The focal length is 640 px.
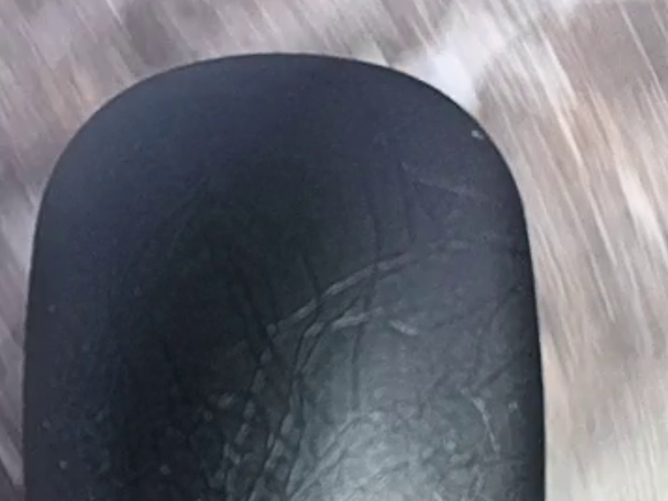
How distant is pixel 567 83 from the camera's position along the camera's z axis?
0.148m

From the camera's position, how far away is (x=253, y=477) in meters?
0.059

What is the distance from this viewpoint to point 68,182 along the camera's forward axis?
0.231ft

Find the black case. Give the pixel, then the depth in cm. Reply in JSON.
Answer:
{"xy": [283, 417], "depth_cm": 6.1}

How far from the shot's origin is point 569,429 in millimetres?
130

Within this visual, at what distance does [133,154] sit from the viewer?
6.9cm

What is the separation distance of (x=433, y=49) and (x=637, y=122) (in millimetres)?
53

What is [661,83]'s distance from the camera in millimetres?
149

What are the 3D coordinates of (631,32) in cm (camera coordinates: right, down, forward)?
(7.9, -5.8, 15.2)

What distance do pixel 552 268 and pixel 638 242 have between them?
0.023 meters

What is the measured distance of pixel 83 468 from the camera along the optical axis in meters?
0.060

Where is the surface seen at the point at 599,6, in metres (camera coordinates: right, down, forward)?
(0.071, -0.065, 0.154)

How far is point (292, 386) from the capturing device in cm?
6.2

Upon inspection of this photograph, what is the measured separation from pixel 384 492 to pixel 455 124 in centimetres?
4.2

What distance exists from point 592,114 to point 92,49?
125mm

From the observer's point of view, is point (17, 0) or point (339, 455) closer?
point (339, 455)

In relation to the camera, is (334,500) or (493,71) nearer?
(334,500)
